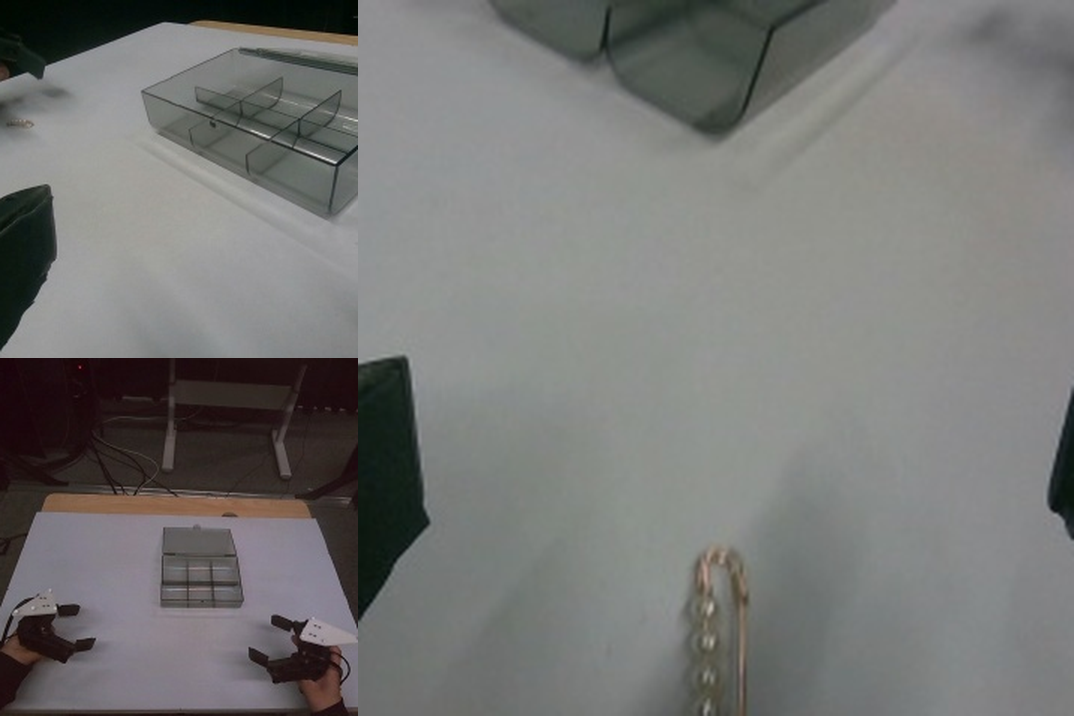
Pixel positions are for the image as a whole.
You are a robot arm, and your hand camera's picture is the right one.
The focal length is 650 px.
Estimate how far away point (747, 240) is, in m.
0.209
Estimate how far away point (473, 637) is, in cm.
11.8
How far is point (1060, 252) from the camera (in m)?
0.251
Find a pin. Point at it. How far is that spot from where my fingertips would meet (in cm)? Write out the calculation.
Where the fingertips would meet: at (729, 401), depth ≈ 11.4 cm
Pin: at (720, 628), depth ≈ 13.0 cm
Forward = object depth - fingertip depth = 13.0 - 11.4 = 1.6 cm
Right of the fingertips ≈ 0.0 cm
Down from the fingertips ≈ 4.7 cm
Total distance = √(forward² + right² + down²) = √(1.6² + 0.0² + 4.7²) = 5.0 cm
